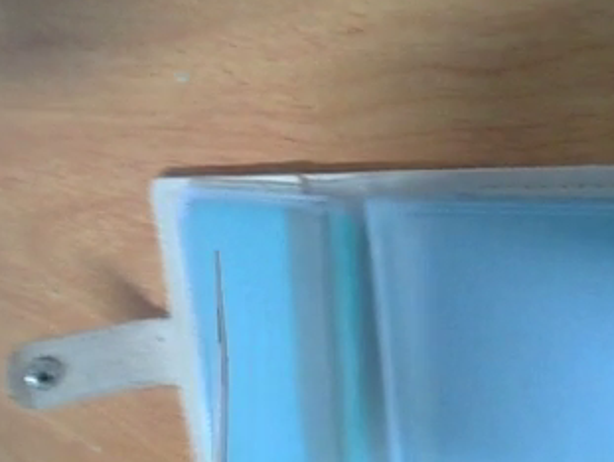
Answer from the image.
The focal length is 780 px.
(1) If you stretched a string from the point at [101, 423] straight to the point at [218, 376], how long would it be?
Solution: Around 3.5 in.
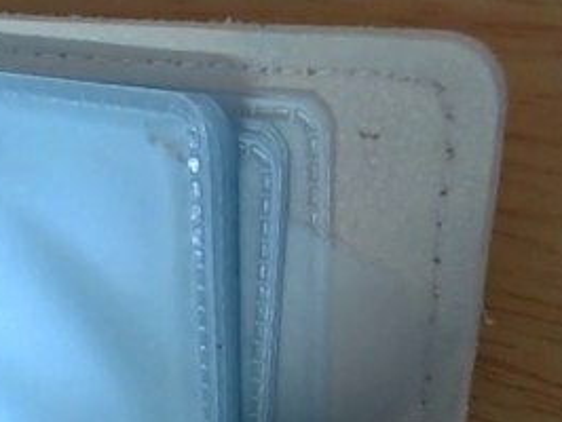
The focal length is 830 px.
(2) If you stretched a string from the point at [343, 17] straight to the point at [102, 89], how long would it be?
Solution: Around 0.9 in.
